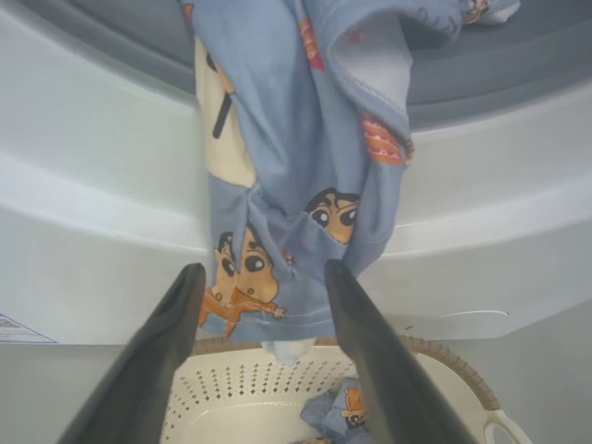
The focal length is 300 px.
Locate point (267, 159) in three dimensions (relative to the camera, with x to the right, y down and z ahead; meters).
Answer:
(-0.010, -0.022, 0.104)

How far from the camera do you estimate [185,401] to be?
0.28 metres

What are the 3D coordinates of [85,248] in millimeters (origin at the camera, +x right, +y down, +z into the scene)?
(-118, 15, 160)

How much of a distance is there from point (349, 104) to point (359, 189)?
1.16 inches

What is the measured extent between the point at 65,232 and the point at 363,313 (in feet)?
0.50

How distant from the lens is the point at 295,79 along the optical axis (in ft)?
0.32

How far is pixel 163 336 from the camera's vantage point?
0.236 ft

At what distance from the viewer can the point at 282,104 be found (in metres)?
0.10

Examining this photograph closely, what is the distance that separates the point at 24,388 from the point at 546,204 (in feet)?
1.64

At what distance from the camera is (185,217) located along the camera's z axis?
0.532 feet

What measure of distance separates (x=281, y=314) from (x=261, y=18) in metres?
0.11

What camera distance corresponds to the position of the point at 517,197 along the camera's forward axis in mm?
167

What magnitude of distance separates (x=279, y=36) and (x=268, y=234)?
0.213 ft

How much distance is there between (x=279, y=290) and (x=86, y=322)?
234mm

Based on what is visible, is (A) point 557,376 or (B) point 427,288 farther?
(A) point 557,376

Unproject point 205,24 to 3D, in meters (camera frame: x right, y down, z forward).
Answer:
(-0.029, -0.063, 0.092)

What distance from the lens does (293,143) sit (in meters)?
0.10

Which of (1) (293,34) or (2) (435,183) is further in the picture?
(2) (435,183)

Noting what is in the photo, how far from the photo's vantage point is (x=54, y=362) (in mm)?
329

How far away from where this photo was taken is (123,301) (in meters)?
0.22

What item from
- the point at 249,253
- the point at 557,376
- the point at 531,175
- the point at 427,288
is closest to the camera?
the point at 249,253

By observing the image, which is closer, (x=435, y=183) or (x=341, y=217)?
(x=341, y=217)

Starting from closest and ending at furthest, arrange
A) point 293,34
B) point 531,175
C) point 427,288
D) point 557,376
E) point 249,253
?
point 293,34 < point 249,253 < point 531,175 < point 427,288 < point 557,376
